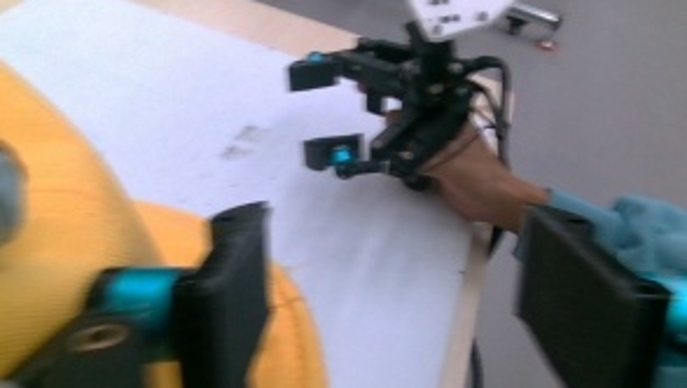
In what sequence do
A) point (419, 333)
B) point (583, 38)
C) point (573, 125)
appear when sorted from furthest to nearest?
point (583, 38), point (573, 125), point (419, 333)

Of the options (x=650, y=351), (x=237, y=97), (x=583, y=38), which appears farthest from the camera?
(x=583, y=38)

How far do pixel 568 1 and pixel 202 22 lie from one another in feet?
7.266

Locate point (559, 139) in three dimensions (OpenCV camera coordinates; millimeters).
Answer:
(699, -176, 1643)

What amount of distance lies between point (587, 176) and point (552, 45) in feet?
2.411

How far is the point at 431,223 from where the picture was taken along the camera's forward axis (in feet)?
1.385

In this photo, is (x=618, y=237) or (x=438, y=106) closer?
(x=438, y=106)

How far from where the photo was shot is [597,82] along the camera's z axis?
190.9cm

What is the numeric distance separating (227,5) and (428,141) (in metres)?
0.395

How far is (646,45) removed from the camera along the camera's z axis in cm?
217.3

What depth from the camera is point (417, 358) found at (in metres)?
0.339

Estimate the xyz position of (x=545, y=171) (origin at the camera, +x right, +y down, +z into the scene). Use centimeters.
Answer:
(60.7, -6.5, 152.2)

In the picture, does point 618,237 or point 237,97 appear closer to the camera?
point 618,237

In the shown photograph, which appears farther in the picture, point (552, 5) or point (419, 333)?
point (552, 5)

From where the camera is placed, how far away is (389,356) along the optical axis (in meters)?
0.336

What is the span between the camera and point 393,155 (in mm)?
338

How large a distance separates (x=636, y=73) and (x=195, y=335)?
91.04 inches

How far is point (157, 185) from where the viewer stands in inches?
15.77

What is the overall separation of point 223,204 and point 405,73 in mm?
171

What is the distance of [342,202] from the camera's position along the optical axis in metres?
0.421

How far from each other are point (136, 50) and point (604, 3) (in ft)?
8.089

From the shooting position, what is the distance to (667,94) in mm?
1935

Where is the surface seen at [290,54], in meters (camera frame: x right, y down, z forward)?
(-0.059, -0.155, 0.577)
